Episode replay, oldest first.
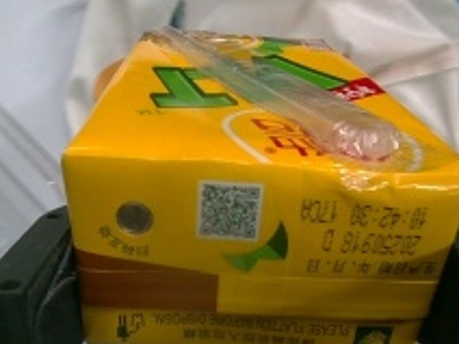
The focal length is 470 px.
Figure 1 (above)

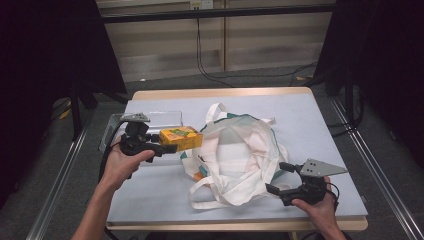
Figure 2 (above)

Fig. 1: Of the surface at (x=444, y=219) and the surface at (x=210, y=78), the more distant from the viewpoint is the surface at (x=210, y=78).
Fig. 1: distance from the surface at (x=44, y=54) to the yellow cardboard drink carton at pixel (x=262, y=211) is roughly 27.4cm
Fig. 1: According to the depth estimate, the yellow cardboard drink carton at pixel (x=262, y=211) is 7.2cm from the camera.
